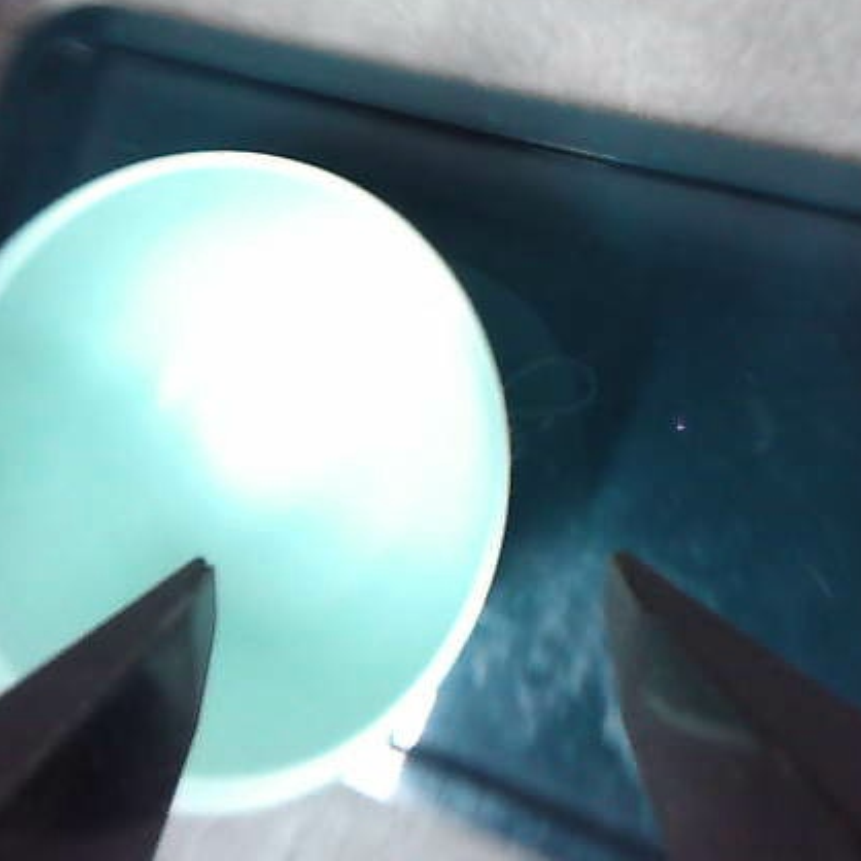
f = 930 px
Straight-line range from the fingertips to the bowl near x=217, y=470: 120 mm.
